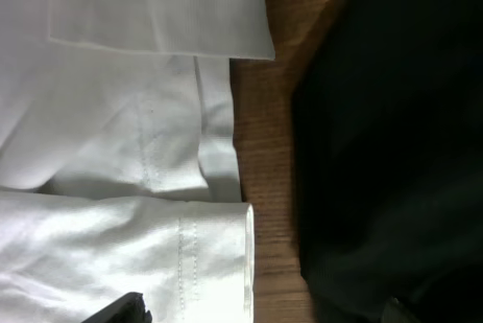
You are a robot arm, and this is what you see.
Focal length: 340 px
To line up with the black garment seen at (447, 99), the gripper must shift right.
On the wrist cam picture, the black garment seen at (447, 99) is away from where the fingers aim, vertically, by 5.2 cm up.
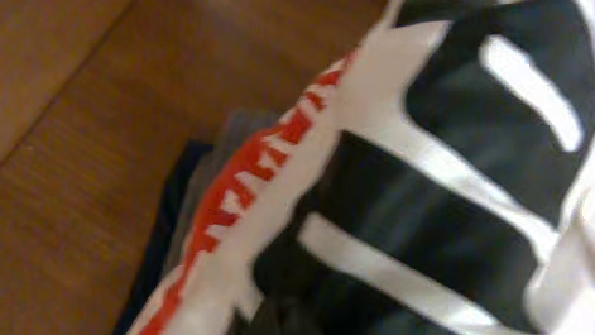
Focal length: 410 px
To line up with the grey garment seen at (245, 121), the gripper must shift left.
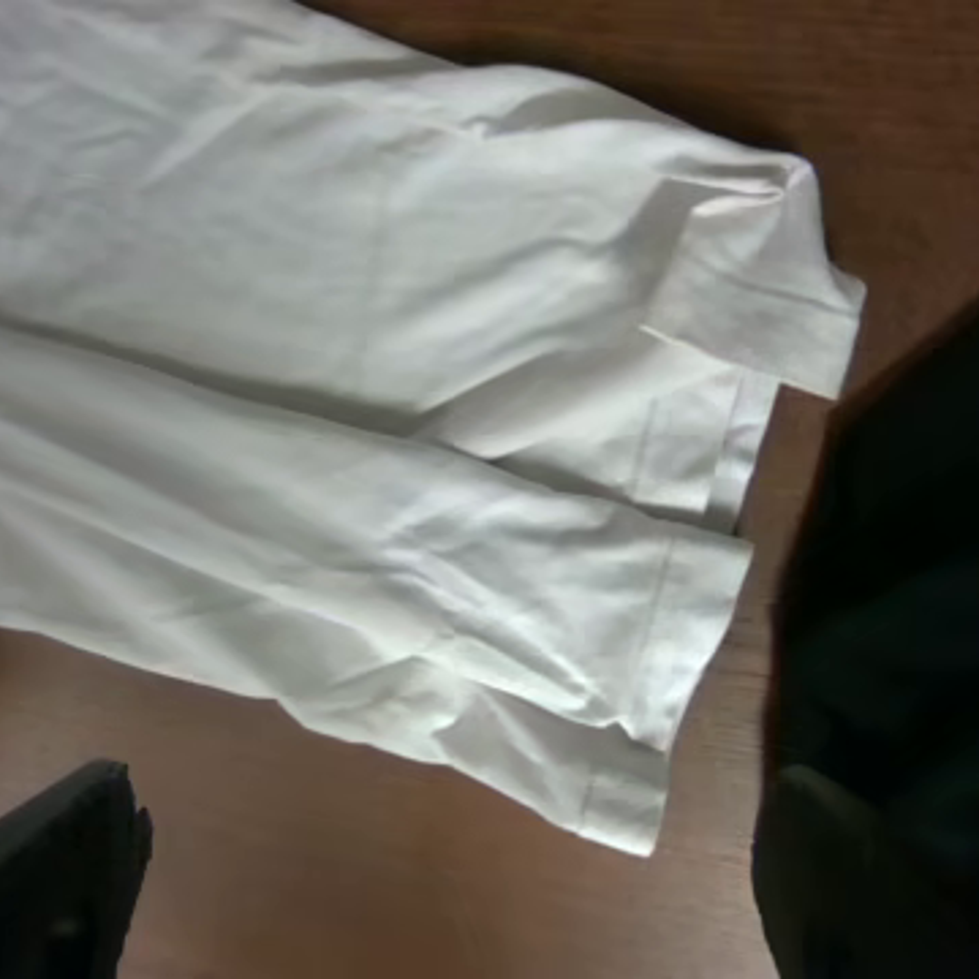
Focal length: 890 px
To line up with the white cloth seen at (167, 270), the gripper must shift left.
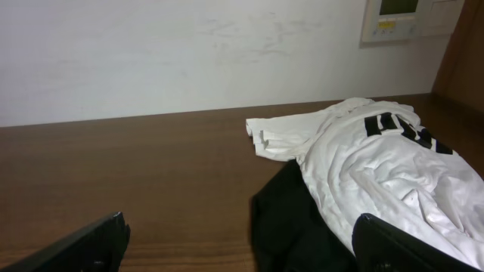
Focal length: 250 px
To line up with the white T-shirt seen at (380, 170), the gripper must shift right.
